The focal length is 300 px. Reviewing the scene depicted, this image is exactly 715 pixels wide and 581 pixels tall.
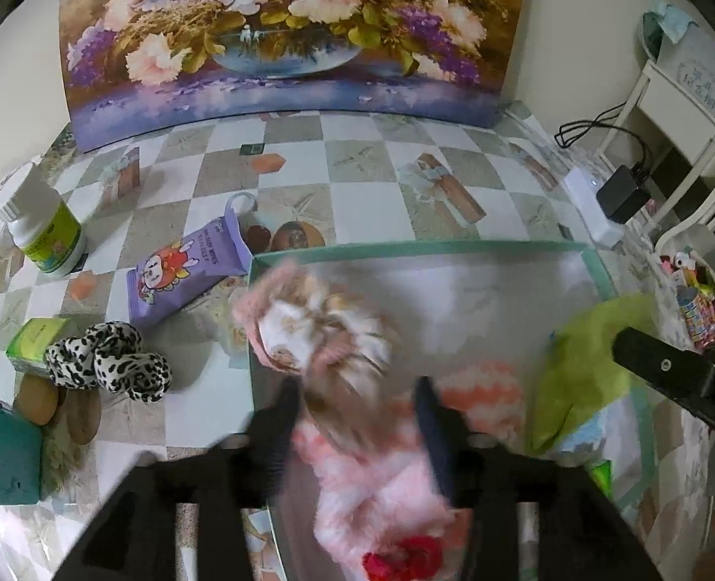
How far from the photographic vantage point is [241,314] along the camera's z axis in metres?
0.155

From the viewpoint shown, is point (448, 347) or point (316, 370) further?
point (448, 347)

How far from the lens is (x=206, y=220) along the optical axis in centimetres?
21.9

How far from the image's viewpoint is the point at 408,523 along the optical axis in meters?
0.117

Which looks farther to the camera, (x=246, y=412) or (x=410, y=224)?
(x=410, y=224)

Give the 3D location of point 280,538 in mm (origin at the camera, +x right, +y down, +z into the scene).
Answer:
(-38, 121, 108)

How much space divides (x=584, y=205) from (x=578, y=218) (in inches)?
1.14

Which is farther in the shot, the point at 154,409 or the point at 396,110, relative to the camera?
the point at 396,110

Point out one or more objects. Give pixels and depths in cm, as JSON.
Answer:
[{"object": "leopard-print scrunchie", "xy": [109, 358], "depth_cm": 11.4}, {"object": "green-rimmed tray", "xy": [598, 269], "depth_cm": 21.8}, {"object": "blurred pink-and-cream floral scrunchie", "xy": [316, 333], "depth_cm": 15.1}]

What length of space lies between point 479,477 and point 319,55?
1.260 ft

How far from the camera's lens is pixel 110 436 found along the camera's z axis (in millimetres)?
131

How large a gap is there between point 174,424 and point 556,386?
24.1 centimetres

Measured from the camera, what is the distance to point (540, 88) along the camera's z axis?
1.235ft

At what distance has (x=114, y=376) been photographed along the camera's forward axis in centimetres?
11.4

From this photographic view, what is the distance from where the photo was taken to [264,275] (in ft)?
0.562

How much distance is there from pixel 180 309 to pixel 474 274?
0.698ft

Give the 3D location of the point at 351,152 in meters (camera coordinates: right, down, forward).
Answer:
(-0.006, -0.135, 0.276)

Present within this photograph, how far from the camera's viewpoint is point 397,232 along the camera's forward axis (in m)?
0.233
